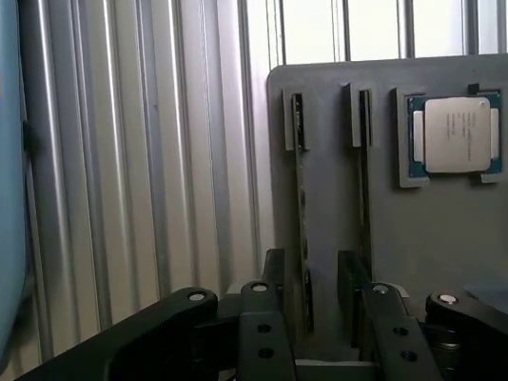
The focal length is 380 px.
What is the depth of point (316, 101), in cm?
22.6
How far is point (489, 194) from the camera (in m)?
0.23
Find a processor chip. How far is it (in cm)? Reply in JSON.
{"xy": [459, 147], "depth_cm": 21.2}
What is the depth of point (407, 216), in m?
0.23
